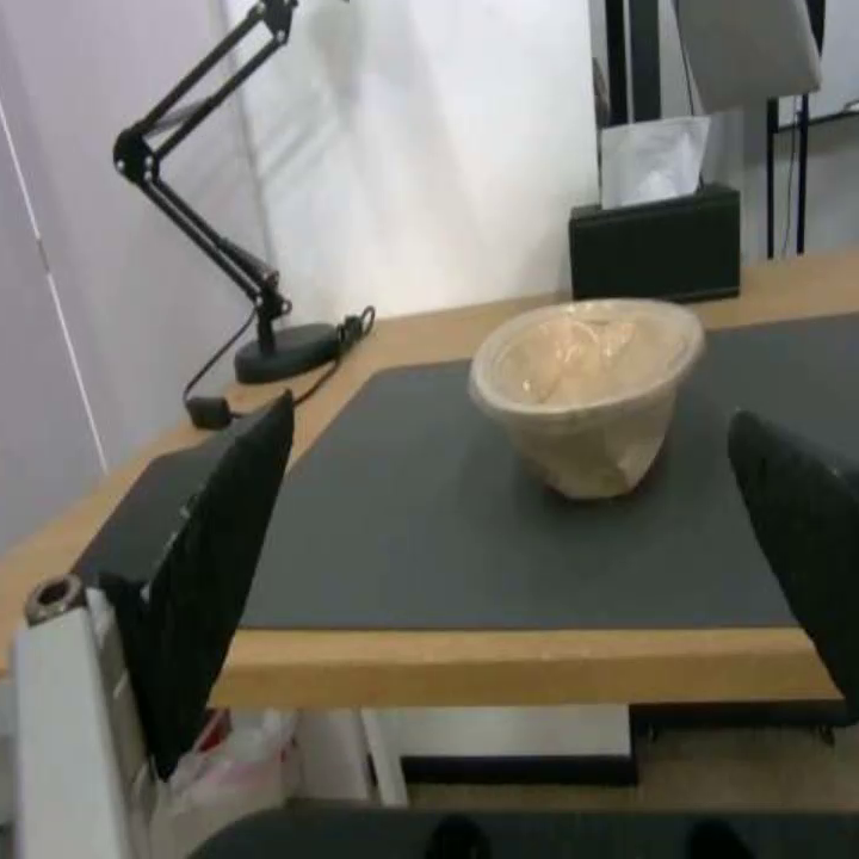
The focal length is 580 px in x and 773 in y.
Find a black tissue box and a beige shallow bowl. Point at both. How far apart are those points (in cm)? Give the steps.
Black tissue box: at (668, 248), depth ≈ 68.8 cm
Beige shallow bowl: at (581, 377), depth ≈ 45.8 cm
Gap in the image plane ≈ 19.9 cm
Depth gap = 68.8 - 45.8 = 23.0 cm
Total distance = √(gap in the image plane² + depth gap²) = √(19.9² + 23.0²) = 30.4 cm
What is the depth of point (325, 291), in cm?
94.4
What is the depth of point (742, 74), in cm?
181.2
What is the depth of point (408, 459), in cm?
48.6
